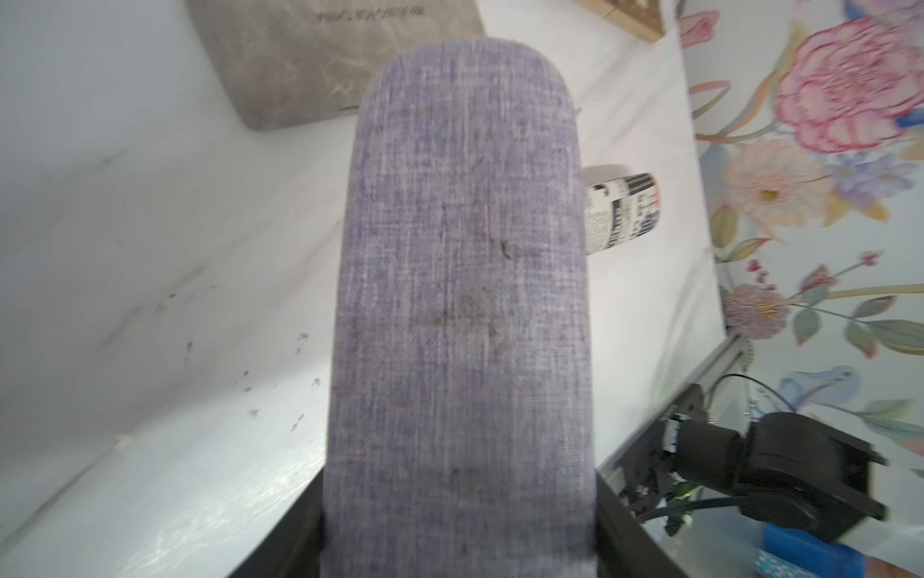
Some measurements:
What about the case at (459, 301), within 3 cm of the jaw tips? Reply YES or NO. NO
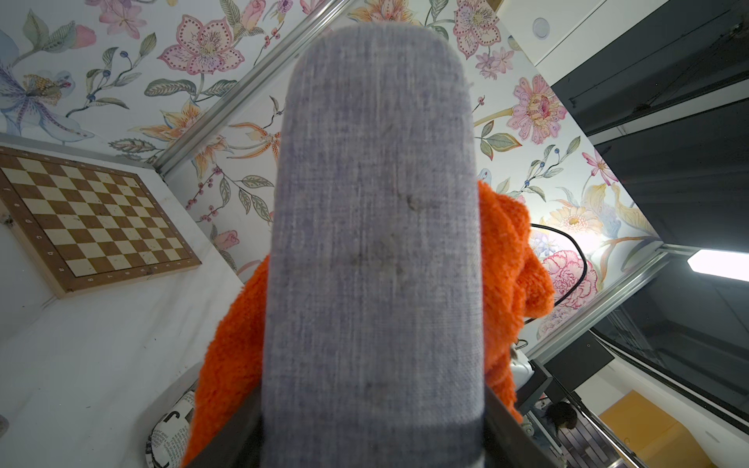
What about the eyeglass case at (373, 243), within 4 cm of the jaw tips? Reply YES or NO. NO
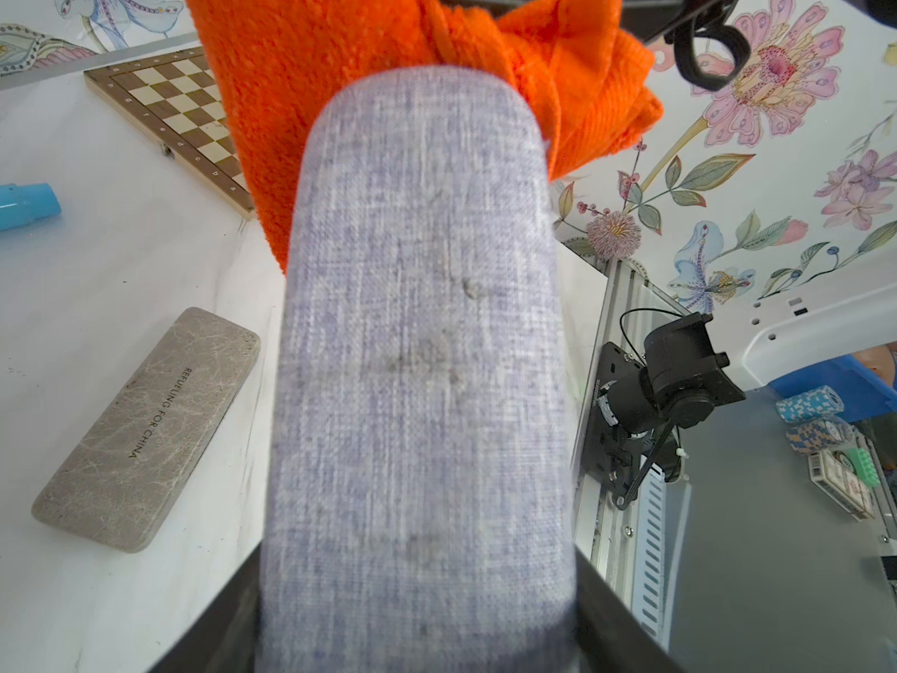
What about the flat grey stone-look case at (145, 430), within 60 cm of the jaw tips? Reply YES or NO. YES
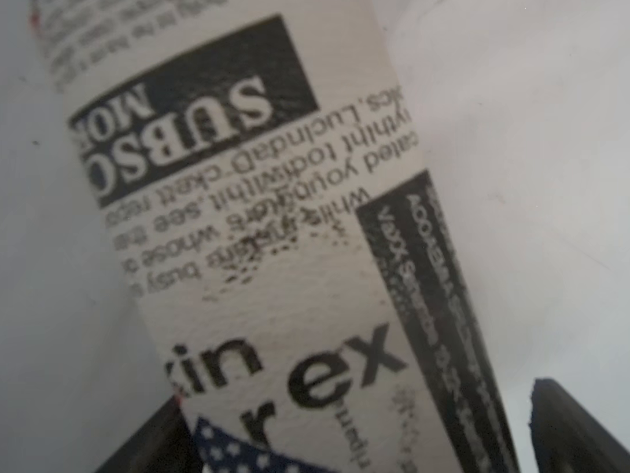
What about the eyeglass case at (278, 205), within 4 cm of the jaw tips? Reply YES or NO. NO
